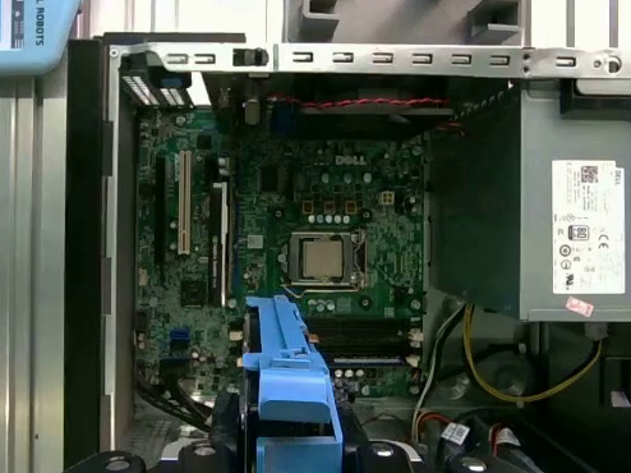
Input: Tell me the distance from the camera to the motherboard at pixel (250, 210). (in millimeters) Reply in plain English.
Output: Approximately 431 mm.
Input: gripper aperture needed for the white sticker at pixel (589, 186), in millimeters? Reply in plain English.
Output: It measures about 42 mm.
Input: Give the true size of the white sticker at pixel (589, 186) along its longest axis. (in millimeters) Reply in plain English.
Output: I'd say 76 mm.
